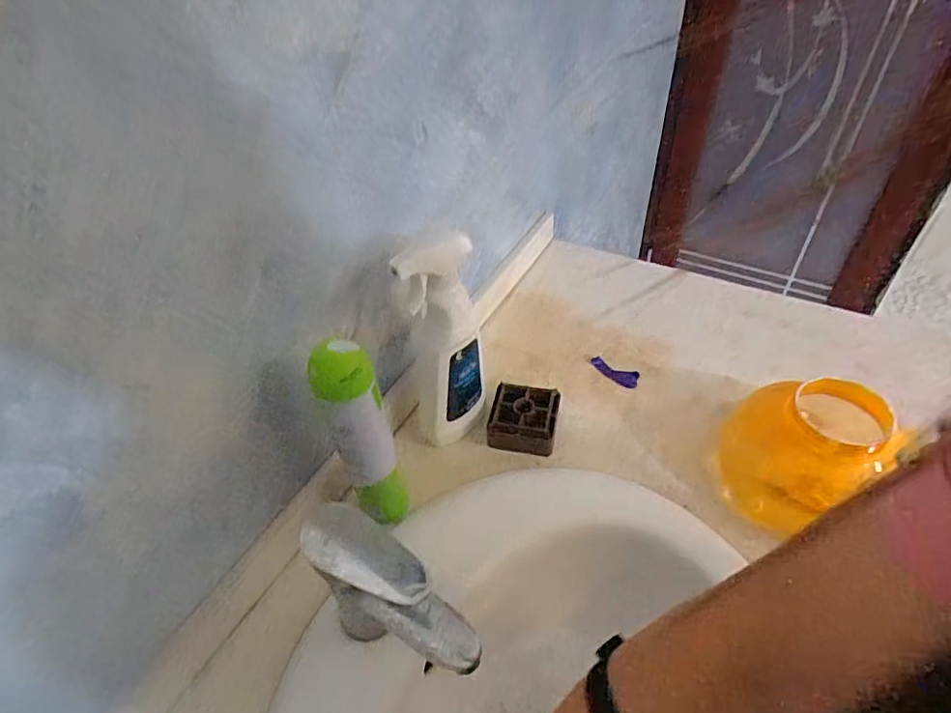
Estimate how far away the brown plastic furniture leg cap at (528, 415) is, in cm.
64.5
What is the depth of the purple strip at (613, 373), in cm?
71.6
